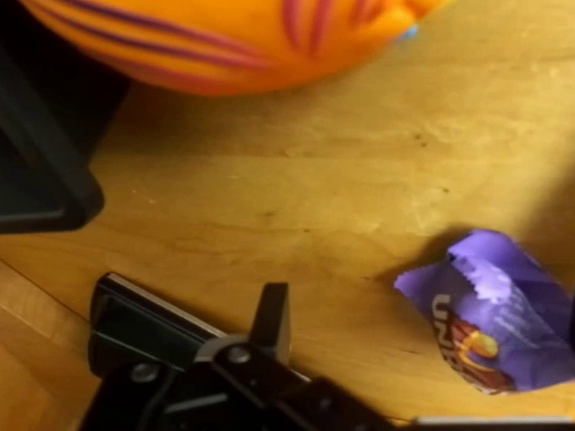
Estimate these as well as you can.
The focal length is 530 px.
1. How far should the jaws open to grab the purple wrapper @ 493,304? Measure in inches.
Something like 1.7 in.
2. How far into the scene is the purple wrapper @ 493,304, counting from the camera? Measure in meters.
About 0.156 m from the camera.
